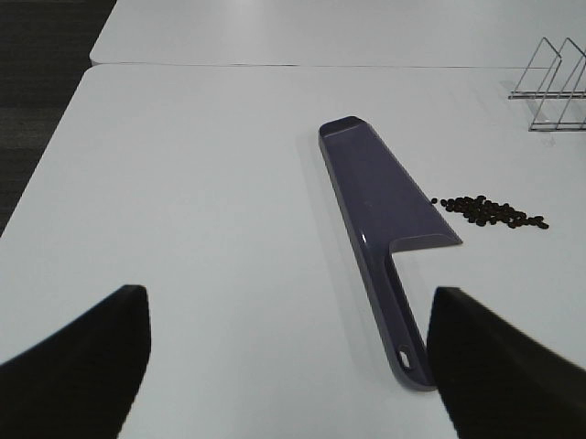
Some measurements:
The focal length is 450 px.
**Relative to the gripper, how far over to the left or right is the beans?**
right by 7.0 inches

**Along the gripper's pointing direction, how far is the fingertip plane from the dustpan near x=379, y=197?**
10.6 inches

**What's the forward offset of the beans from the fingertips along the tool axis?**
10.3 inches

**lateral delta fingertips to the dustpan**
right by 3.2 inches

